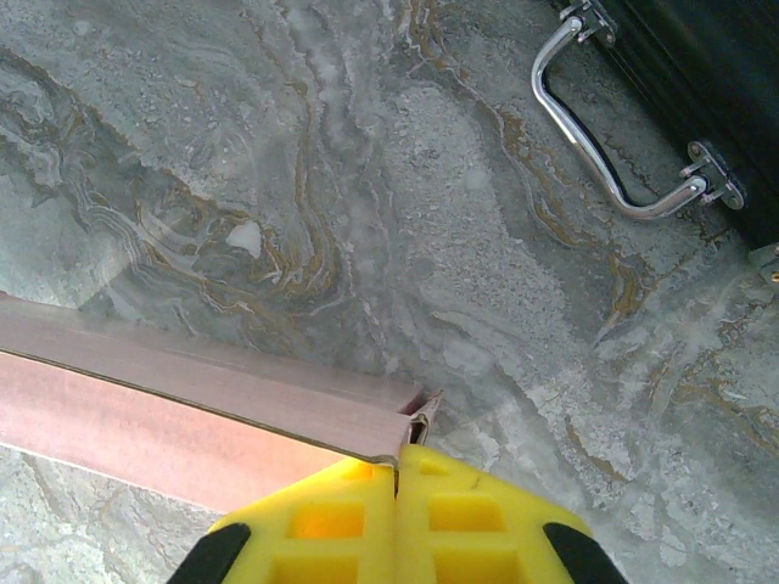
<question>Does the shiny metal handle lie left or right of the jaws? Tell me briefly.</question>
<answer>My answer: right.</answer>
<question>what's the forward distance to the shiny metal handle from the fingertips along the tool axis
Measure in centimeters. No need to be exact. Tell me briefly.</question>
<answer>14 cm ahead.</answer>
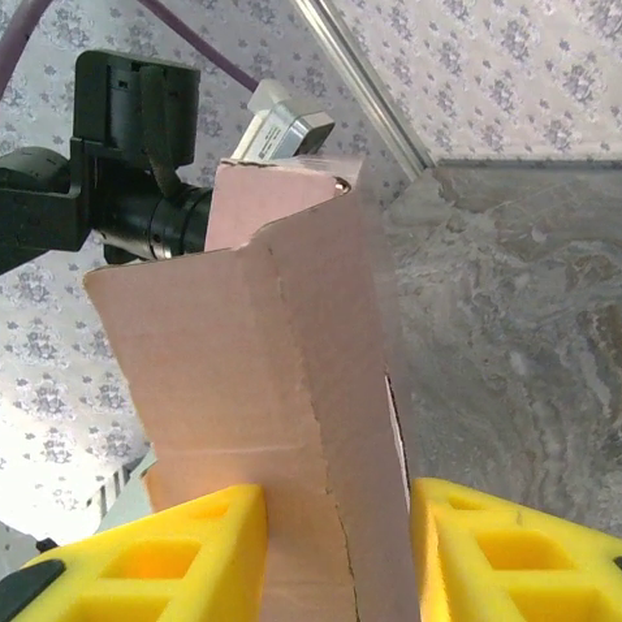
<question>Does the paper box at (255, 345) lie left or right of the jaws? Tell me briefly.</question>
<answer>My answer: left.</answer>
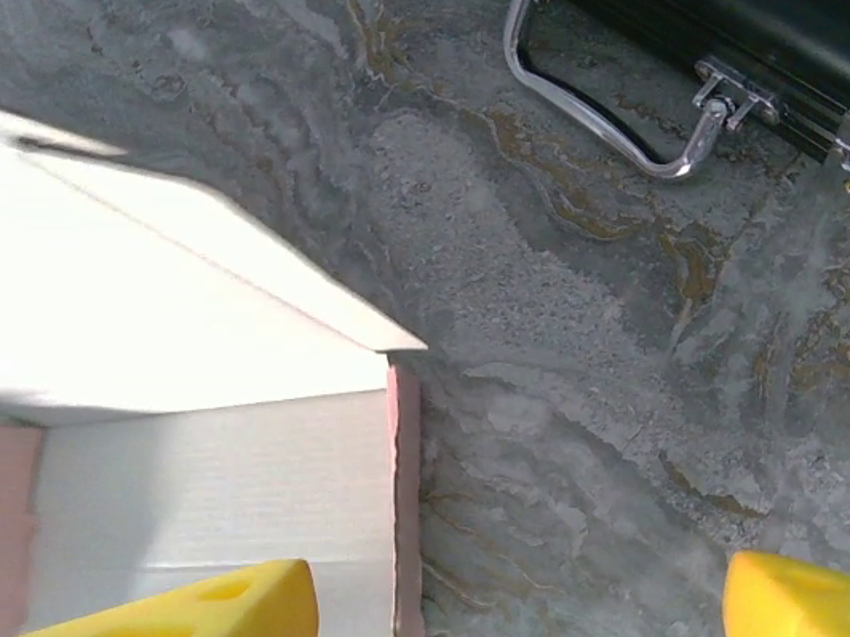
<question>Does the paper box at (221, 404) lie left or right of the jaws? Tell me briefly.</question>
<answer>My answer: left.</answer>
